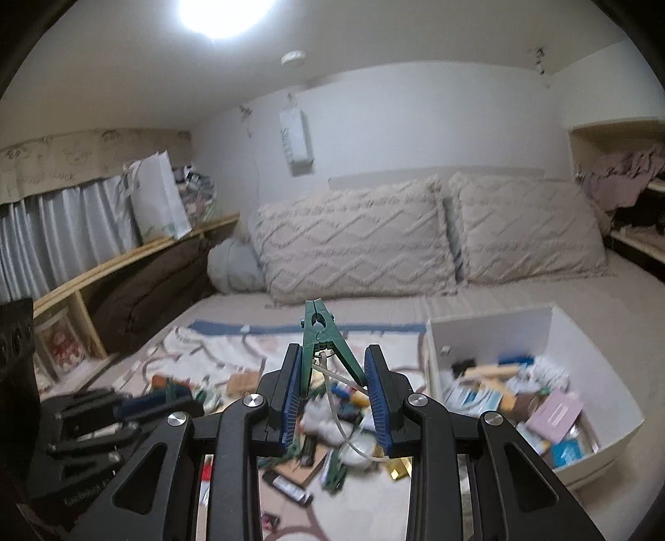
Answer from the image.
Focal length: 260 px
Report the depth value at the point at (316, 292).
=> 85.8 cm
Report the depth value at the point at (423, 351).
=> 48.5 cm
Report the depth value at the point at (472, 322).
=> 39.6 cm
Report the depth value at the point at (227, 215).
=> 130.0 cm
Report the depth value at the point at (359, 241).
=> 81.1 cm
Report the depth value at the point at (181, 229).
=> 92.3 cm
